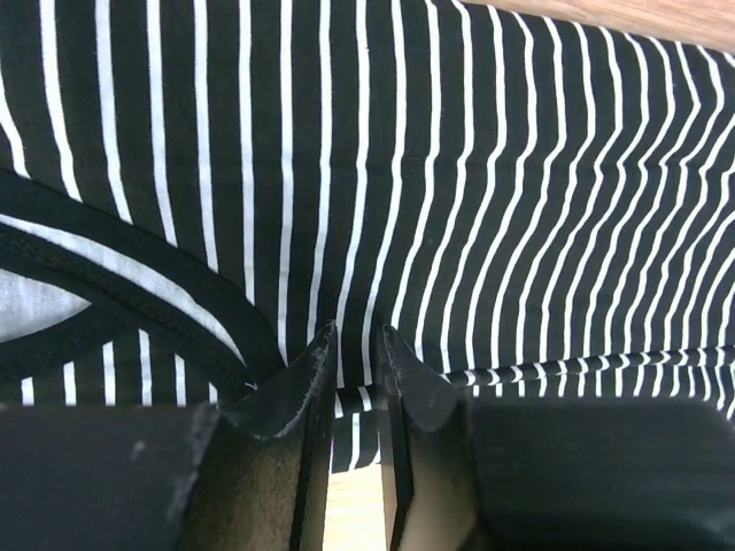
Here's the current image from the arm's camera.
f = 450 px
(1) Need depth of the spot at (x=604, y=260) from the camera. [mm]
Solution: 180 millimetres from the camera.
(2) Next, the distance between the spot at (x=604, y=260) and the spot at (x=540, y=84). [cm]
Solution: Looks like 7.6 centimetres.
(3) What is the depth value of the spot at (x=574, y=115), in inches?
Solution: 6.0 inches.
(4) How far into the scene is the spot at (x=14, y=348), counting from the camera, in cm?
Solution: Looks like 12.1 centimetres.
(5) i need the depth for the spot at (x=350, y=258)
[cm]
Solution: Depth: 14.7 centimetres.
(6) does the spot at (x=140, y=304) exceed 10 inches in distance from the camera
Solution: Nope
